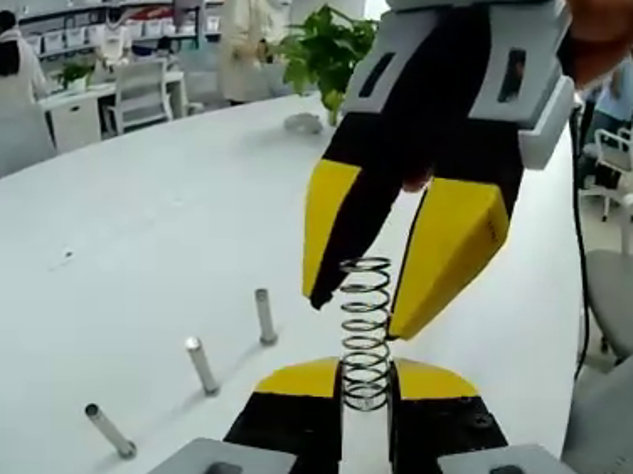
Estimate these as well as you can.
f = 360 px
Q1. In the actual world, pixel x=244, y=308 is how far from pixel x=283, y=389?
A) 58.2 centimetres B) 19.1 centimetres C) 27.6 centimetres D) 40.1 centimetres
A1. C)

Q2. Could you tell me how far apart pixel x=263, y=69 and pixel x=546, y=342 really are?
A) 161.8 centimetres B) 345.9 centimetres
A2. A)

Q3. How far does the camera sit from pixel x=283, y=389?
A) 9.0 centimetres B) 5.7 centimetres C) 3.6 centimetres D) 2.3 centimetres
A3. A)

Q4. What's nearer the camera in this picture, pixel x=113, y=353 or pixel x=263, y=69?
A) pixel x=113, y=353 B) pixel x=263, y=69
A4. A)

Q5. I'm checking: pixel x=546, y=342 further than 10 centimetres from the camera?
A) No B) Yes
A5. B)

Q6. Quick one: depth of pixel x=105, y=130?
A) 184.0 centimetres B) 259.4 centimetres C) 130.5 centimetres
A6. B)

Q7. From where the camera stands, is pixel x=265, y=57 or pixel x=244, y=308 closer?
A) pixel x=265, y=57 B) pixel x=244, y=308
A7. B)

